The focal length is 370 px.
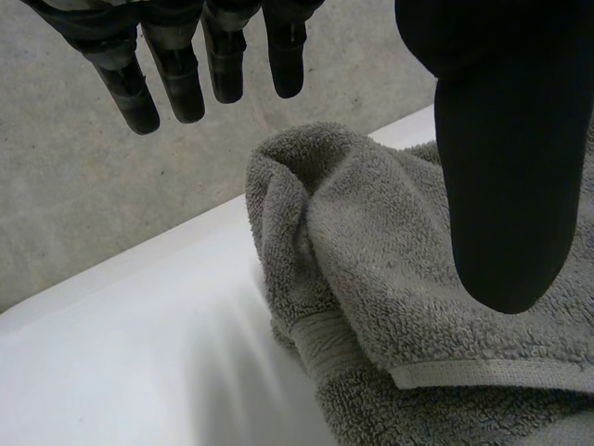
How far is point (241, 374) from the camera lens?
0.831ft

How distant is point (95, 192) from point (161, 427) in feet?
1.678

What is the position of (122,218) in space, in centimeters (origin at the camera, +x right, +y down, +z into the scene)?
(-31.5, -1.3, 65.4)

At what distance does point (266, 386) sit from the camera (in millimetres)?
238

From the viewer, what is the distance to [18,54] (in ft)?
1.804

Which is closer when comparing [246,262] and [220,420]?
[220,420]

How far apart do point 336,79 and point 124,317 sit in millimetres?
596

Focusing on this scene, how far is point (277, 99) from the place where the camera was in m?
0.710

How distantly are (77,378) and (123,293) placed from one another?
16.0cm

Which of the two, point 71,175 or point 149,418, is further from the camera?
point 71,175

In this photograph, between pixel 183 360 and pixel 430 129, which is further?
pixel 430 129

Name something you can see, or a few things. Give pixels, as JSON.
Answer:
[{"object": "towel", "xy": [390, 279]}]

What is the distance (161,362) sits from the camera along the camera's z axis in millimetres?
294

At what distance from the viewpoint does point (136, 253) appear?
61.7cm

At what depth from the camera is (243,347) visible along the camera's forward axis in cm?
27.8

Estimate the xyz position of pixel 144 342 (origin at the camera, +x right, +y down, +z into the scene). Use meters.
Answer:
(-0.139, 0.106, 0.329)

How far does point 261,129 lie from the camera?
71.1 centimetres

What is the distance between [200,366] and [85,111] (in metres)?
0.517
